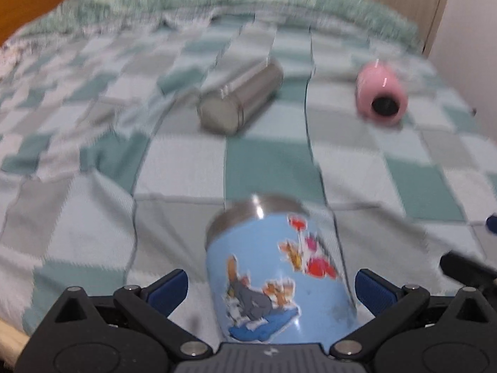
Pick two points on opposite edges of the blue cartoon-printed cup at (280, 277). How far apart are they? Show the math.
Actual size ≈ 7.5 cm
Endpoints: (212, 299), (334, 260)
Size in pixels = √((334 − 212)² + (299 − 260)²) = 128 px
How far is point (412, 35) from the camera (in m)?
0.767
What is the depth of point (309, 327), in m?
0.114
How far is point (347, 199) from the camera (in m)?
0.261
